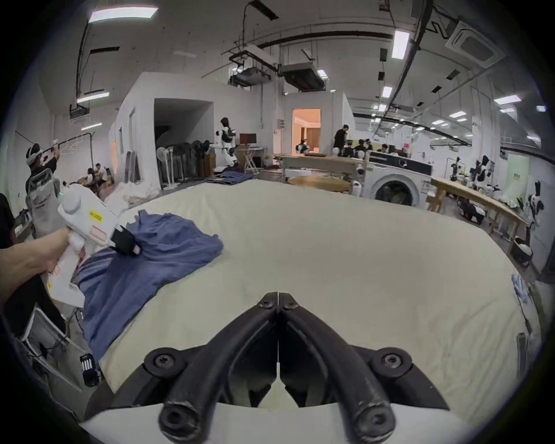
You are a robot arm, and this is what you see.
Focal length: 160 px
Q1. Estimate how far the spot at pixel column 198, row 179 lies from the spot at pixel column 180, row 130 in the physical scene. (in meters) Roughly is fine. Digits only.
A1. 2.6

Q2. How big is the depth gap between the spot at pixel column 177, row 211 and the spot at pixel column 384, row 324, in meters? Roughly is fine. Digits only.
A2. 0.4

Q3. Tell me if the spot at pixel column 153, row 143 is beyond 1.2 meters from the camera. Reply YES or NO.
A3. YES

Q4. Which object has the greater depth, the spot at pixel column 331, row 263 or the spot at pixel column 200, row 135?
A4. spot at pixel column 200, row 135

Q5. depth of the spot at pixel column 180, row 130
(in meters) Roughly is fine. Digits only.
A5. 4.7

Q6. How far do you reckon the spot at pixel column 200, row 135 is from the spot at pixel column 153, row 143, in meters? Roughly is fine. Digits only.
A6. 1.9

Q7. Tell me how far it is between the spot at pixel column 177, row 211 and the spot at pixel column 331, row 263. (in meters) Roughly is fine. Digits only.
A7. 0.6

